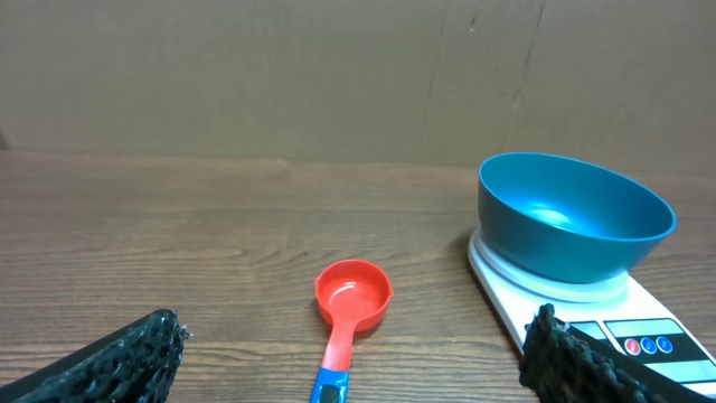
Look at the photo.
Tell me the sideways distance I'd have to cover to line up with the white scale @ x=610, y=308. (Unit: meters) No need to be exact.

Right by 0.22 m.

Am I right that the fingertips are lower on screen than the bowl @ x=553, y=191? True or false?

True.

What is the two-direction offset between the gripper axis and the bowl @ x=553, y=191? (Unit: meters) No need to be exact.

Right by 0.22 m, down by 0.10 m.

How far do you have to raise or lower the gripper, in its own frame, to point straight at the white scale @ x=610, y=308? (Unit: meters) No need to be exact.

Down by 0.15 m.

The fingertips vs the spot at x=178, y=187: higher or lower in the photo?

Lower.

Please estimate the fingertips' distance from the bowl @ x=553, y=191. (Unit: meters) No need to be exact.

About 0.39 m.

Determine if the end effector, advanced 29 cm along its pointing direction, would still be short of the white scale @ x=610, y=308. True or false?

False.

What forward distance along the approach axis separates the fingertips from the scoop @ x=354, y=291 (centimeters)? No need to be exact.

About 20 cm.

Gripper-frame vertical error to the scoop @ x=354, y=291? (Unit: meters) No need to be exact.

Down by 0.15 m.

